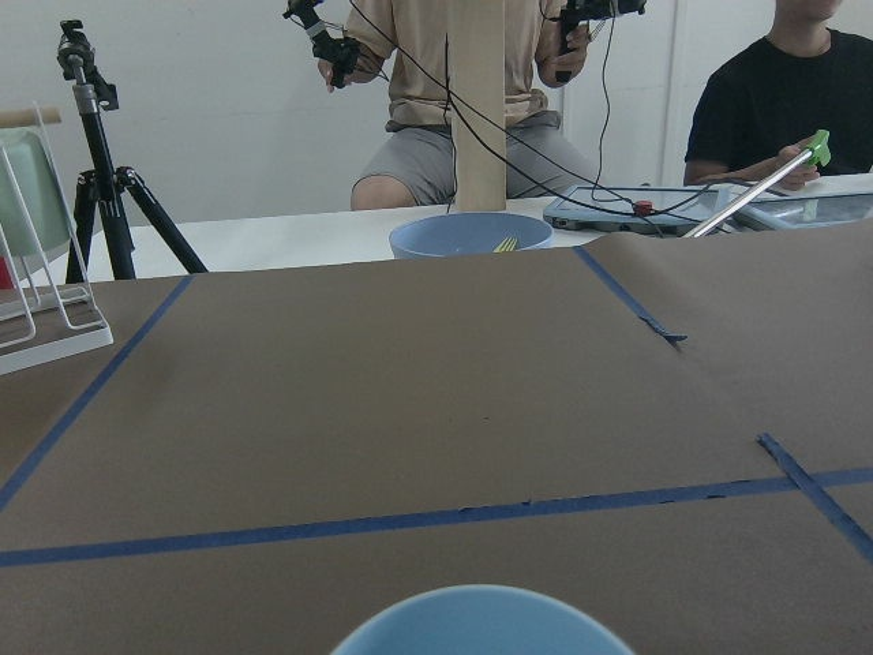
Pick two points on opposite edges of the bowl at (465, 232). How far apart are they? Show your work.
Actual span ≈ 19.8 cm
Opposite edges: (389, 240), (550, 225)
Apparent span = sqrt((550 - 389)^2 + (240 - 225)^2) = 162 px
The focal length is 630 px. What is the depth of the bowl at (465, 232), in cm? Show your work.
Depth = focal length * actual span / apparent span = 630 * 19.8 / 162 = 77.0 cm
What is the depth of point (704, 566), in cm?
26.3
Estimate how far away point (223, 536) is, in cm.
29.4
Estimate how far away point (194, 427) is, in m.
0.38
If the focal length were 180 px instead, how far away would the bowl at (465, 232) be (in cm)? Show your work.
Depth = focal length * actual span / apparent span = 180 * 19.8 / 162 = 22.0 cm
